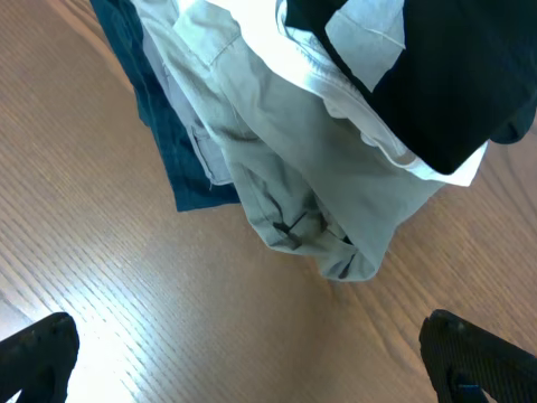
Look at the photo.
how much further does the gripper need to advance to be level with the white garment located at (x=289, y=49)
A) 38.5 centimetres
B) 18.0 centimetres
B)

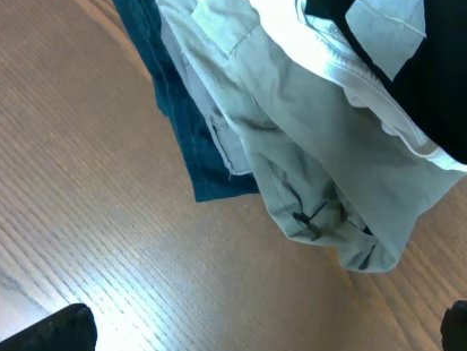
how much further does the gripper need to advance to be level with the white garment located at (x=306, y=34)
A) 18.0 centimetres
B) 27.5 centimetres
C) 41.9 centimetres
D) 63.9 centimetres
A)

